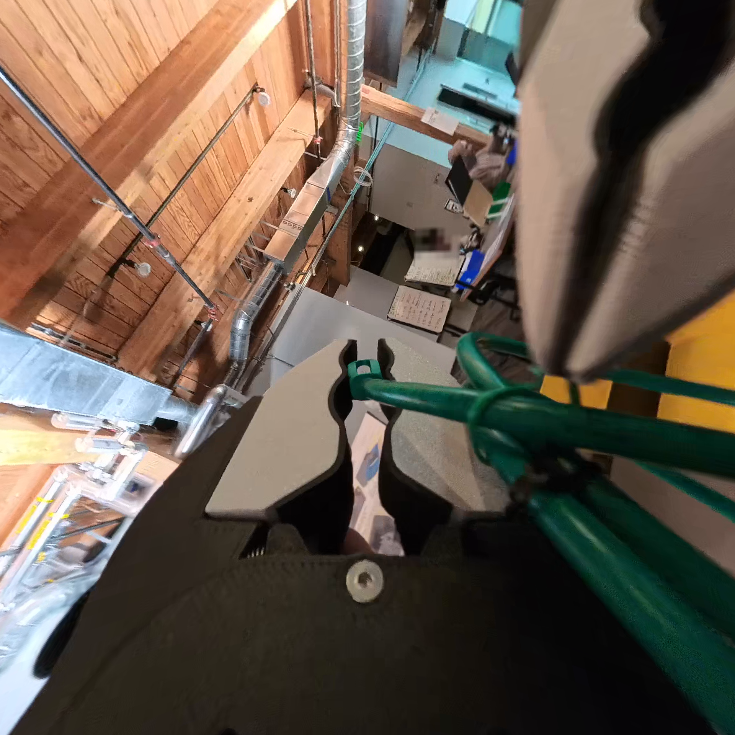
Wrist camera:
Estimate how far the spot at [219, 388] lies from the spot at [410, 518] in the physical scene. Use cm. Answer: About 335.9 cm.
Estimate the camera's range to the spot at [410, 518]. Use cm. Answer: About 7.1 cm.
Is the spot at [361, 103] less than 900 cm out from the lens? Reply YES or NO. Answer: YES.
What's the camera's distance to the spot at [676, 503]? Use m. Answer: About 0.387 m.
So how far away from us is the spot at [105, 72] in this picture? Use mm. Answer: About 1934 mm.
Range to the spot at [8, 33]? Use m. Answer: About 1.507 m.
